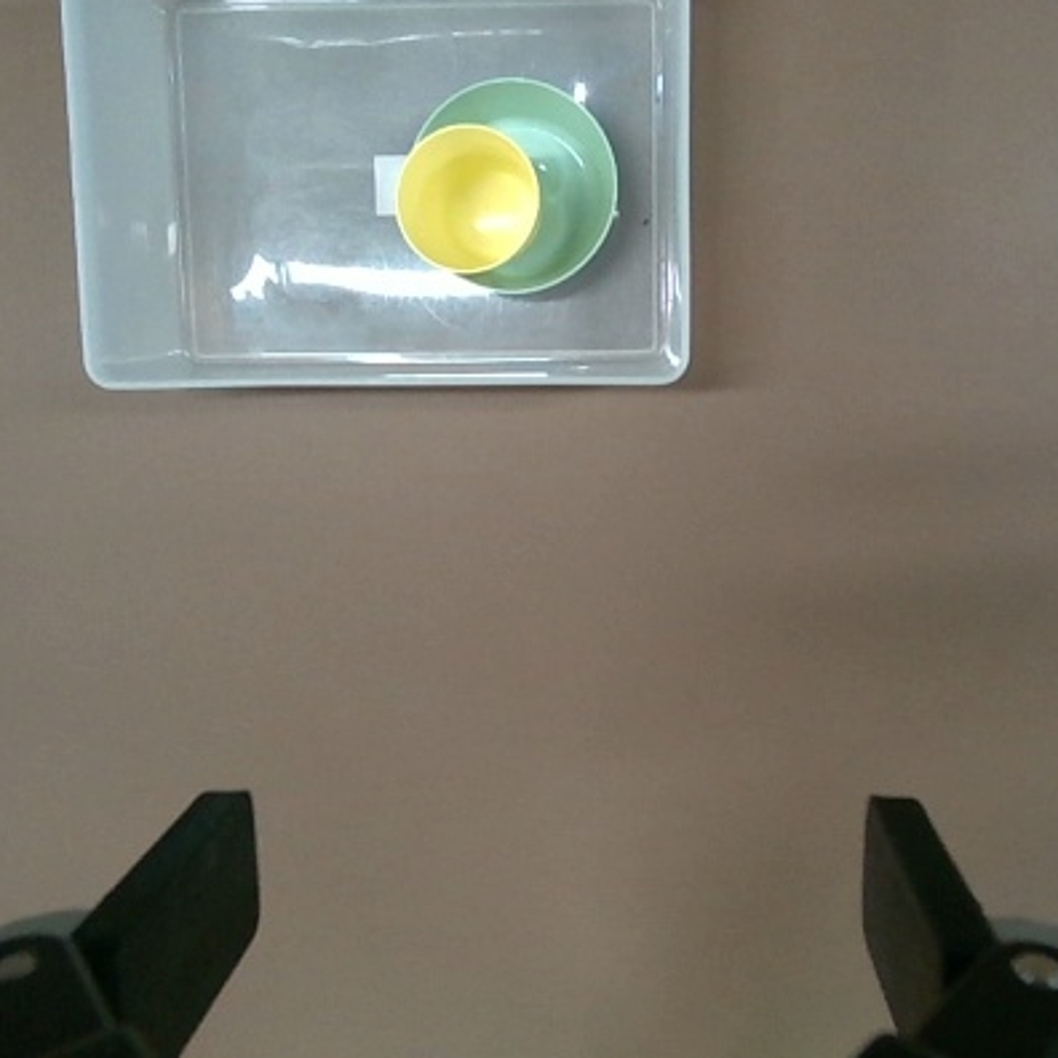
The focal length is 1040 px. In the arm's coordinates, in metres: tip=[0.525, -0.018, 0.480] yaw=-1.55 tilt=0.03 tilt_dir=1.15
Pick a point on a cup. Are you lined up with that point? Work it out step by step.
Cup: pixel (468, 201)
Where the gripper would land: (630, 509)
Error right in the picture ≈ -0.081 m
Error up in the picture ≈ 0.177 m
Picture right, in the arm's axes = (cos(yaw), sin(yaw)) = (cos(-1.55), sin(-1.55)) = (0.021, -1.000)
Picture up, in the arm's axes = (-sin(yaw), cos(yaw)) = (1.000, 0.021)
Move = error right × picture right + error up × picture up = -0.081 × (0.021, -1.000) + 0.177 × (1.000, 0.021) = (0.175, 0.085) m
Target = tip + move = (0.525, -0.018) + (0.175, 0.085) = (0.700, 0.067) m
Distance to move = √(0.175² + 0.085²) = 0.195 m
Lined up (within 0.02 m)? 0.195 ≥ 0.02, so no
